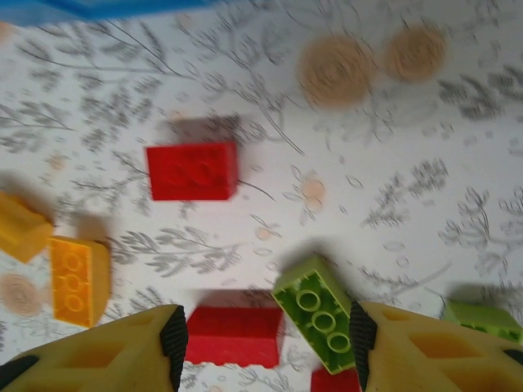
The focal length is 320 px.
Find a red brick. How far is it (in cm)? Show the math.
Position in the image: (192, 171)
Opposite edges: (190, 144), (194, 200)
Apparent size = sqrt((194 - 190)**2 + (200 - 144)**2) = 56 px
True size ~ 3.2 cm
Depth = focal length * true size / apparent size = 320 * 3.2 / 56 = 18.3 cm
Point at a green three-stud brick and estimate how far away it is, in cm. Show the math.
Position in the image: (321, 314)
Opposite edges: (301, 332), (349, 297)
Apparent size = sqrt((349 - 301)**2 + (332 - 297)**2) = 59 px
True size ~ 3.6 cm
Depth = focal length * true size / apparent size = 320 * 3.6 / 59 = 19.5 cm
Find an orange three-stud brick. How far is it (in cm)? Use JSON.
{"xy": [79, 280], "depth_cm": 21.4}
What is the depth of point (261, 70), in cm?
17.9
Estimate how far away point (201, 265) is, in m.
0.217
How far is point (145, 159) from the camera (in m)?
0.206
